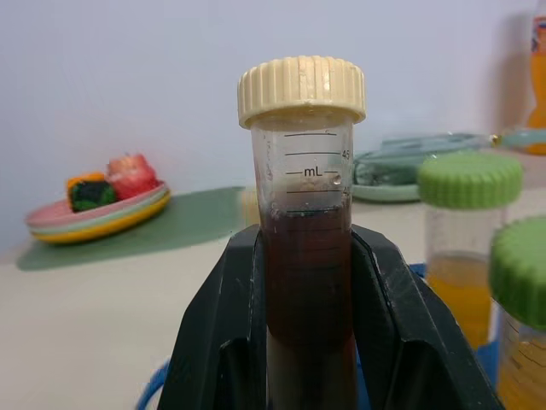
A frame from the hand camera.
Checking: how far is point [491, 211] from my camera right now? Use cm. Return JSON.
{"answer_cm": 11.7}

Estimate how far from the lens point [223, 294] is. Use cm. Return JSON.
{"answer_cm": 6.6}

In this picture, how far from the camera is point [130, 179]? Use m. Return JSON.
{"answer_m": 0.520}

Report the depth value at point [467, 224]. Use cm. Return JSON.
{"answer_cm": 12.1}

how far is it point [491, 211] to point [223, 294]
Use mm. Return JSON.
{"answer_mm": 101}

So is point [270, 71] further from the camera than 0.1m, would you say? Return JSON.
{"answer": false}

